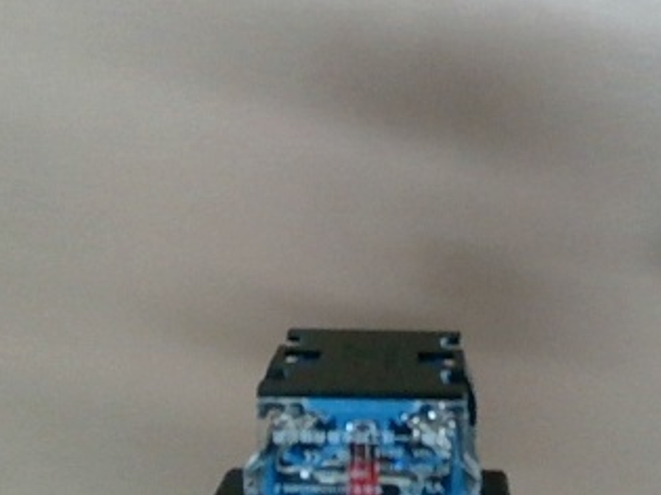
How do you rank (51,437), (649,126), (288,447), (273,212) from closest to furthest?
(288,447), (649,126), (273,212), (51,437)

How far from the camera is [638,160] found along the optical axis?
0.252m

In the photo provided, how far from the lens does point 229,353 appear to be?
303mm

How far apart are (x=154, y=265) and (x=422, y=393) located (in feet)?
0.589

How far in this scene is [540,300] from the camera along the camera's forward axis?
27.3 centimetres

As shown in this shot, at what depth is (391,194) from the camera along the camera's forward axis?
27.3cm

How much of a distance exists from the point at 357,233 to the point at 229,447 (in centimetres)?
10.0

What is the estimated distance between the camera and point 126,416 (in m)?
0.320

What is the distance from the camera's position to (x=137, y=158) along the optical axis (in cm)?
28.8

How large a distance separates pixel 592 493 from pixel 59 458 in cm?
20.5

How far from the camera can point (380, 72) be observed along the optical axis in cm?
26.2

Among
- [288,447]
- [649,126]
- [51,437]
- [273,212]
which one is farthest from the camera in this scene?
[51,437]

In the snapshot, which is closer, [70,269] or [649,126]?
[649,126]

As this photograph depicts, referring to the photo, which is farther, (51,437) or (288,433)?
(51,437)

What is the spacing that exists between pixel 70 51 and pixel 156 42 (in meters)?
0.030

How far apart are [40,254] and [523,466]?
191 millimetres

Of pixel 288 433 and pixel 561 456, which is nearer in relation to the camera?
pixel 288 433

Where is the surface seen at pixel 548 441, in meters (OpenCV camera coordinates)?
(0.079, 0.070, 0.288)

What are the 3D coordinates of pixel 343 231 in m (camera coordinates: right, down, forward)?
(0.005, -0.005, 0.280)

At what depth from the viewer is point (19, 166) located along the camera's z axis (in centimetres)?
29.8

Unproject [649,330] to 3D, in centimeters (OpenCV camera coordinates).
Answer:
(10.9, 2.8, 26.8)

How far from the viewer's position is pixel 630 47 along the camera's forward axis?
24.3 centimetres

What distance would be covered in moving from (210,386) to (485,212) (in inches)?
4.78
